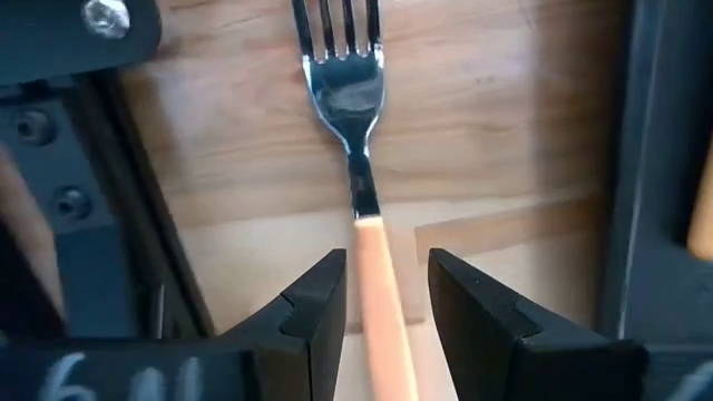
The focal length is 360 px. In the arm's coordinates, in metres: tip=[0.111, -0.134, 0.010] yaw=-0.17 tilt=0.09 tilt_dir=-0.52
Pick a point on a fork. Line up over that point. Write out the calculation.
Fork: at (362, 189)
Where the gripper would land: (381, 232)
Error right in the picture ≈ -0.007 m
Error up in the picture ≈ 0.016 m
Picture right, in the arm's axes = (cos(yaw), sin(yaw)) = (cos(-0.17), sin(-0.17)) = (0.986, -0.169)
Picture up, in the arm's axes = (-sin(yaw), cos(yaw)) = (0.169, 0.986)
Move = error right * picture right + error up * picture up = -0.007 * (0.986, -0.169) + 0.016 * (0.169, 0.986) = (-0.004, 0.017) m
Target = tip + move = (0.111, -0.134) + (-0.004, 0.017) = (0.107, -0.117) m
Distance to move = sqrt((-0.004)^2 + 0.017^2) = 0.017 m
Already lined up (within 0.02 m)? 0.017 < 0.02, so yes
